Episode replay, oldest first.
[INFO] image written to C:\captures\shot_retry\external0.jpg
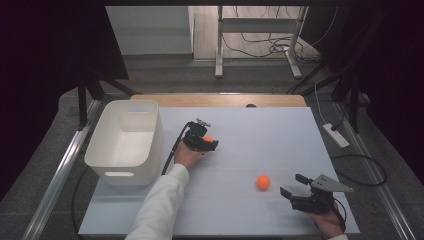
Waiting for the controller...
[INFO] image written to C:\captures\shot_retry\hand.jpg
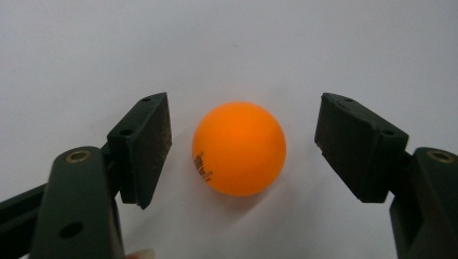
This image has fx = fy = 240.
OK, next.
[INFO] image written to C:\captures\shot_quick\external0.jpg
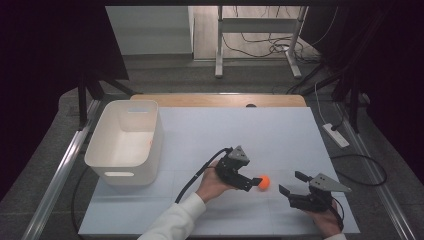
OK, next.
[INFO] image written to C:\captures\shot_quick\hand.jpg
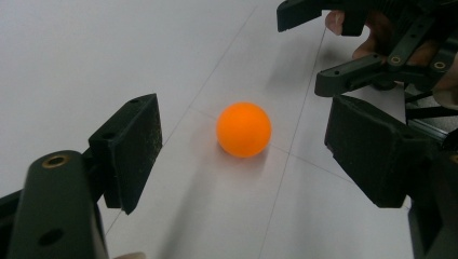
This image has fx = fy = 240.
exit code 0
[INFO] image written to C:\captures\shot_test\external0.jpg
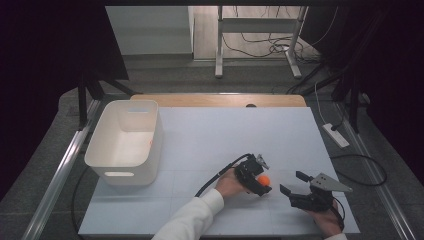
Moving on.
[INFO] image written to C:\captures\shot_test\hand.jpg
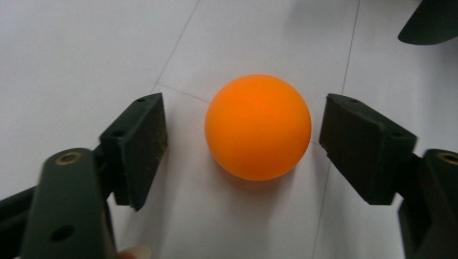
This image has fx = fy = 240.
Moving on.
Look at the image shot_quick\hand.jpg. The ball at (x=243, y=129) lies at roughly 155 millimetres from the camera.
